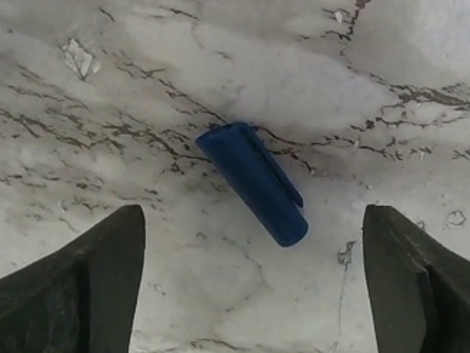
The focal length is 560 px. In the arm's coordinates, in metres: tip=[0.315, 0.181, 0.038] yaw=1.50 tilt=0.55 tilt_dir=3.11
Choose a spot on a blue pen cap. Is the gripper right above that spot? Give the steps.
Blue pen cap: pixel (235, 146)
Going straight down, the gripper lands at: (255, 197)
Error right in the picture ≈ -0.005 m
Error up in the picture ≈ 0.016 m
Picture right, in the arm's axes = (cos(yaw), sin(yaw)) = (cos(1.50), sin(1.50)) = (0.071, 0.997)
Picture up, in the arm's axes = (-sin(yaw), cos(yaw)) = (-0.997, 0.071)
Move = error right × picture right + error up × picture up = -0.005 × (0.071, 0.997) + 0.016 × (-0.997, 0.071) = (-0.016, -0.004) m
Goal = tip + move = (0.315, 0.181) + (-0.016, -0.004) = (0.299, 0.177) m
Distance to move = √((-0.016)² + (-0.004)²) = 0.016 m
Lined up (within 0.02 m)? 0.016 < 0.02, so yes
